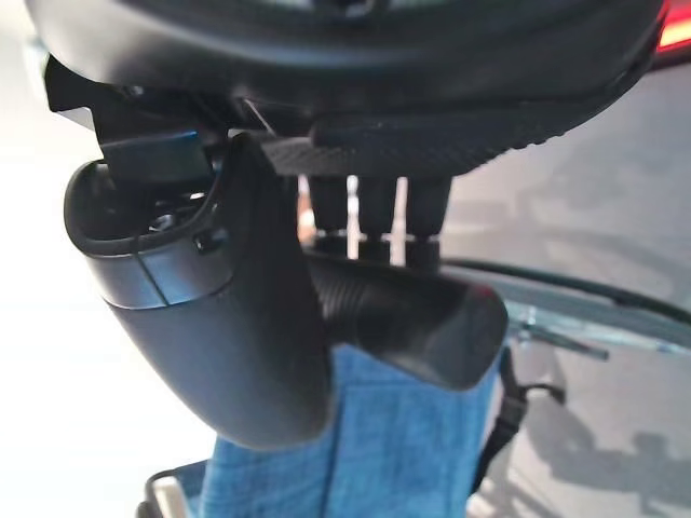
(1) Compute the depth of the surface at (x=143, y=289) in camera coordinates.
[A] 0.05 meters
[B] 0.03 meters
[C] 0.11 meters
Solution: A
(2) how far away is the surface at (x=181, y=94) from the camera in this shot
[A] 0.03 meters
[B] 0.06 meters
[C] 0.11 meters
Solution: B
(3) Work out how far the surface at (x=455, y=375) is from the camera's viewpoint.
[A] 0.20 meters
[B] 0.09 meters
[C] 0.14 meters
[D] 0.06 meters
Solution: B
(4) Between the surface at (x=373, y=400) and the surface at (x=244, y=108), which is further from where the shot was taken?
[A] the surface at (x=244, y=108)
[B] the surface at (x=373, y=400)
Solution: B
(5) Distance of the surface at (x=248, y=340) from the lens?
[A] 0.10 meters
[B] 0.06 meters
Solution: B
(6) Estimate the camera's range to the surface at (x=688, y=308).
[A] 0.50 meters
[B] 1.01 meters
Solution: A
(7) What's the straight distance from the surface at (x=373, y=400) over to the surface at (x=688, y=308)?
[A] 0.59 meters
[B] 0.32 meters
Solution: A
